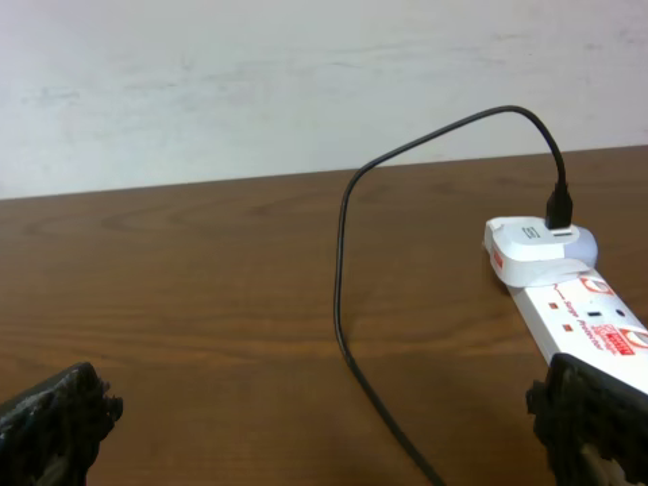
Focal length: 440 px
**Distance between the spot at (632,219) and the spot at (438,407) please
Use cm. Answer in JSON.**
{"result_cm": 30.4}

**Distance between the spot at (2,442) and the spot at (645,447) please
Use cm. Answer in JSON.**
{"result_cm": 10.0}

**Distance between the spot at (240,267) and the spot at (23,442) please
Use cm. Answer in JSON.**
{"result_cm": 37.5}

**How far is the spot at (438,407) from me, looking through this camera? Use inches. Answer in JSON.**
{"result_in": 11.2}

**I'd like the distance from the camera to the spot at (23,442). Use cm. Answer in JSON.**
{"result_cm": 6.9}

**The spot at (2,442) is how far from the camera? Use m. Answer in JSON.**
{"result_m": 0.066}

